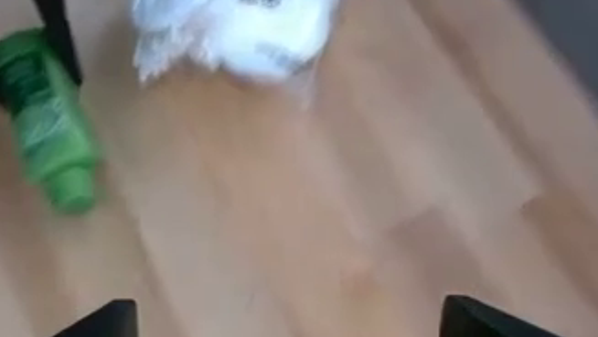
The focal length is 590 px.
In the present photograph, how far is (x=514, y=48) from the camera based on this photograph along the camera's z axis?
1.034 feet

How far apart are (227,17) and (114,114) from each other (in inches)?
3.13

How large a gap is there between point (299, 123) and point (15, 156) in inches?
5.97

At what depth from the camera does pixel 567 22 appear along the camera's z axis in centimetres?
31.8

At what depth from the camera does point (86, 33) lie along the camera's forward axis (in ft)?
1.086

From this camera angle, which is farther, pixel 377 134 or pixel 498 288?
pixel 377 134

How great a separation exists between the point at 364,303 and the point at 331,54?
0.423ft

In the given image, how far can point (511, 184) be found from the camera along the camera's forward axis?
292mm

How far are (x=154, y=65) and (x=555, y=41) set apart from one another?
199 mm

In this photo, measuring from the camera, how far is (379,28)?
32.3 cm

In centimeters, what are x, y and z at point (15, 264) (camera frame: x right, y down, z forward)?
(-14.5, 4.8, 28.9)

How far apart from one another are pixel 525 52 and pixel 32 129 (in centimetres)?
24.7

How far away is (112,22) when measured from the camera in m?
0.332

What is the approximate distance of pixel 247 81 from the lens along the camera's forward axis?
316mm

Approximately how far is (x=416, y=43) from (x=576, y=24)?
79 millimetres

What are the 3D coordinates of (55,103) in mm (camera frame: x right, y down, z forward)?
(-120, -32, 289)

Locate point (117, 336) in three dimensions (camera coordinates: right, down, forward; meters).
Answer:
(-0.028, 0.026, 0.088)

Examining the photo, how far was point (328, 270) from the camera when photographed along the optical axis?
283 mm

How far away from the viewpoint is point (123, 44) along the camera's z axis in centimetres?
32.8

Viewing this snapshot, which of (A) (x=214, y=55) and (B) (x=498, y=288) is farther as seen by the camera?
(A) (x=214, y=55)
